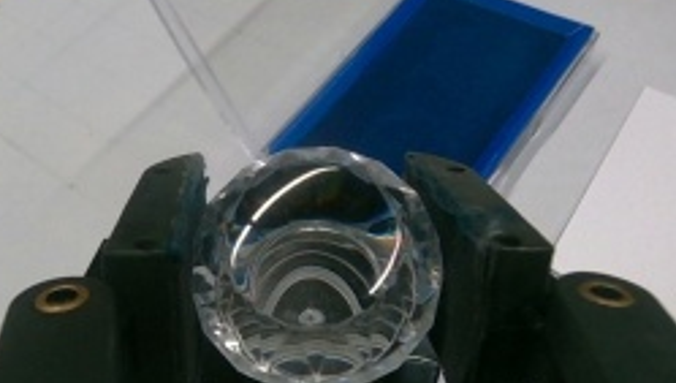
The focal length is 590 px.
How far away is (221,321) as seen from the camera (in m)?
0.090

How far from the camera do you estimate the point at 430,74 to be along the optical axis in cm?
26.9

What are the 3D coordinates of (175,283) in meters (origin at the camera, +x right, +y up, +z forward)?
(-0.023, -0.013, 0.079)

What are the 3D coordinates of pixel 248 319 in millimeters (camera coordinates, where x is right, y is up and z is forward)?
(-14, -20, 91)

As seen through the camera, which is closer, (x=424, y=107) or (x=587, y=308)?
(x=587, y=308)

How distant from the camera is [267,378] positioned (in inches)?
3.49

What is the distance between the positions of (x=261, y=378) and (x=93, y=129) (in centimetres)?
23.0

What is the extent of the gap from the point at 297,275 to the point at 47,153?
225 millimetres

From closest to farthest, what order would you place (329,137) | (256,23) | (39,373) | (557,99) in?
1. (39,373)
2. (329,137)
3. (557,99)
4. (256,23)

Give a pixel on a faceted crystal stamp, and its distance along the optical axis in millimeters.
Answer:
[316, 281], 97 millimeters

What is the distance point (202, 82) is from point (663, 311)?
0.246m

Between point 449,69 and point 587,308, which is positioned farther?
point 449,69

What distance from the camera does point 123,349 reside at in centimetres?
7.2

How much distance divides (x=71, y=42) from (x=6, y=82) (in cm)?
4.2

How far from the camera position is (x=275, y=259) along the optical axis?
0.098m

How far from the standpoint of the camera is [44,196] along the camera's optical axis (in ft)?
0.854

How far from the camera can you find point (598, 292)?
83 millimetres

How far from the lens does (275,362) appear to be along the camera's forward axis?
8.9cm
